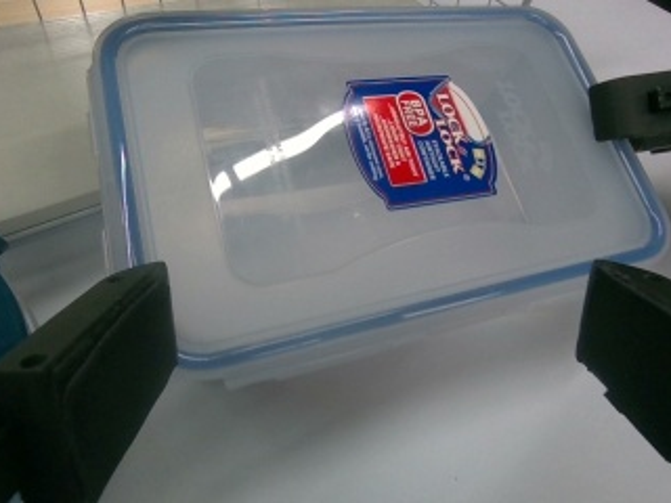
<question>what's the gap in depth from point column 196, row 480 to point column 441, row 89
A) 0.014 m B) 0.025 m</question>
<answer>B</answer>
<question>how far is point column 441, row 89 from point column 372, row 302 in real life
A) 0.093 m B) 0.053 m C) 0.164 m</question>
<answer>A</answer>
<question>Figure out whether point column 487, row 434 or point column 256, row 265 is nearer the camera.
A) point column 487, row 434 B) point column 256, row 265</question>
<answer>B</answer>
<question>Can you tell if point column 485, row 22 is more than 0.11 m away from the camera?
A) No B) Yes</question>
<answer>B</answer>
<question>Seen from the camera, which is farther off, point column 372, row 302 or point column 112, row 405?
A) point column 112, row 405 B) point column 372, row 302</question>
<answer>B</answer>
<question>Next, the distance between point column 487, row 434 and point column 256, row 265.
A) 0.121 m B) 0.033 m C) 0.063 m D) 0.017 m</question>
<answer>A</answer>
